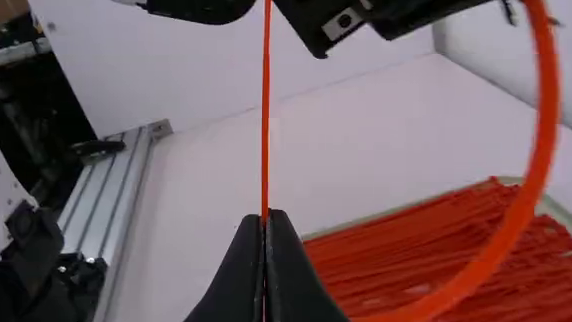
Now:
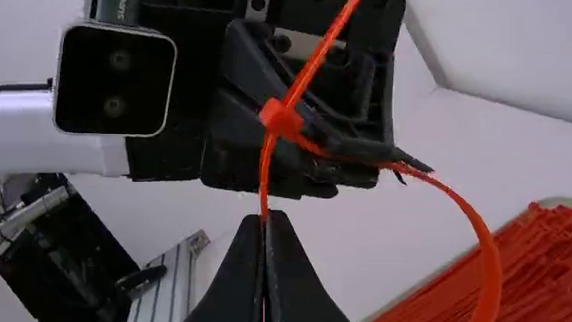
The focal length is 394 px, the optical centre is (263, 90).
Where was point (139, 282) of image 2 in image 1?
[95, 151]
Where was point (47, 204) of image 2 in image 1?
[11, 56]
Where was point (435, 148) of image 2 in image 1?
[415, 106]
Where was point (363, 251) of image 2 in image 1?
[320, 178]
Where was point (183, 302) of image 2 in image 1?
[136, 179]
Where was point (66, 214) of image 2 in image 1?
[29, 70]
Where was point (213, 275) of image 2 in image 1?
[169, 163]
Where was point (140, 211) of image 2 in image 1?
[111, 85]
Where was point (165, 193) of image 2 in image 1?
[140, 75]
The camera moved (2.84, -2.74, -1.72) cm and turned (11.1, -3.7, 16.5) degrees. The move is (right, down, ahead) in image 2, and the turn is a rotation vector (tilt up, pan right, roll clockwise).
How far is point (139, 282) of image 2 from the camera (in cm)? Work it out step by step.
In image 1: (95, 151)
Lens distortion: small
Corrected for the turn = (95, 151) rotated by (-11.1, 3.7, -16.5) degrees = (151, 274)
Parallax in x = 151 - 139 = 12 px
Pixels from centre = 151 - 263 = -112 px
Depth = (focal length * move right - pixels from centre * move ahead) / parallax = (394 * 2.84 - (-112) * (-1.72)) / 12 = (1118.96 - 192.64) / 12 = 926.32 / 12 = 77.2 cm
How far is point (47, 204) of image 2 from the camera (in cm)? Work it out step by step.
In image 1: (11, 56)
Lens distortion: small
Corrected for the turn = (11, 56) rotated by (-11.1, 3.7, -16.5) degrees = (52, 200)
Parallax in x = 52 - 47 = 5 px, too small to triangulate
Estimated depth ≈ 162.7 cm
